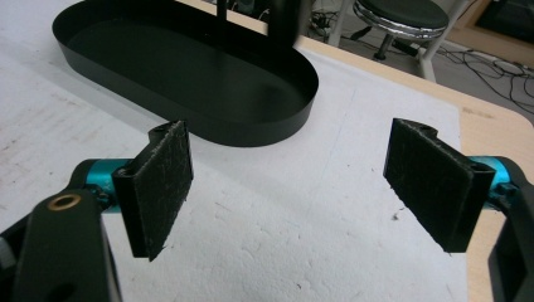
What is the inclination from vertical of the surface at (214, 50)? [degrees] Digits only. 86
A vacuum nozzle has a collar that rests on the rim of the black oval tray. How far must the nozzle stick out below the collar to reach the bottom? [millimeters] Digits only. 27
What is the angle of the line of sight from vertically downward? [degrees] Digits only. 42
